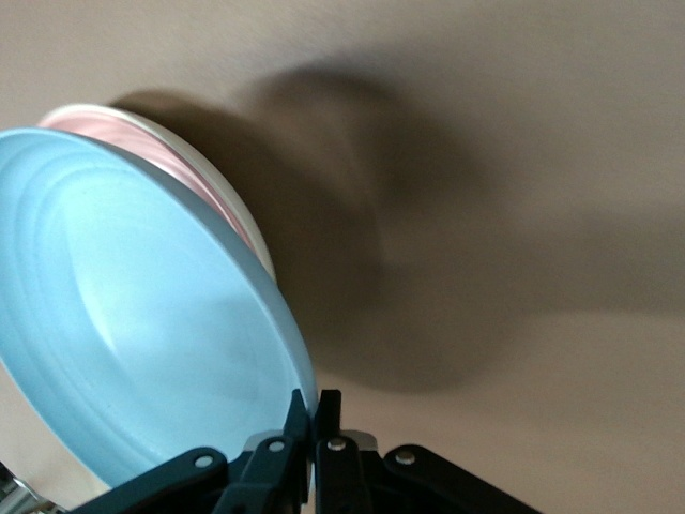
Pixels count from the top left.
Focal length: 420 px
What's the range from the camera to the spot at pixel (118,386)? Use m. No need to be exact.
Approximately 0.22 m
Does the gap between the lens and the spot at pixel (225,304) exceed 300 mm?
No
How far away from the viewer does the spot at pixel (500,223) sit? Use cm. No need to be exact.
Approximately 18 cm
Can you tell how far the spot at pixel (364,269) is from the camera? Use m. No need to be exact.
Approximately 0.23 m
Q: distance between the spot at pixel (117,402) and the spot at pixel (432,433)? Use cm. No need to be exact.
Approximately 20 cm
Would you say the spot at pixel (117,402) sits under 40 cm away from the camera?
Yes
